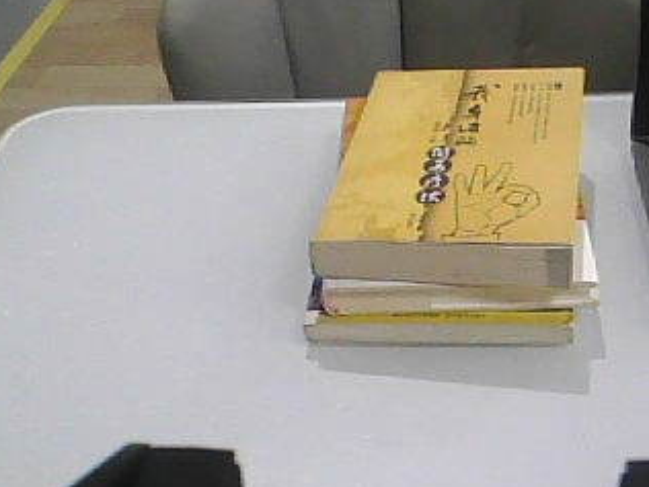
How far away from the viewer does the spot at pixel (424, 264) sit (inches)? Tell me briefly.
Relative to the camera, the spot at pixel (424, 264) sits at a depth of 21.7 inches.

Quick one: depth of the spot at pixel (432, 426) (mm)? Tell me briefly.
Measured from the camera, the spot at pixel (432, 426) is 519 millimeters away.

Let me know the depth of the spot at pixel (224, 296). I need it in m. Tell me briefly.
The spot at pixel (224, 296) has a depth from the camera of 0.626 meters.

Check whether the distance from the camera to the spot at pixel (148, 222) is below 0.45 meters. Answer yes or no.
No.

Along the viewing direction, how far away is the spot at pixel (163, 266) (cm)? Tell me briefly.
In this image, the depth of the spot at pixel (163, 266) is roughly 65.7 centimeters.

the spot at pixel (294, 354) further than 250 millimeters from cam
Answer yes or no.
Yes.

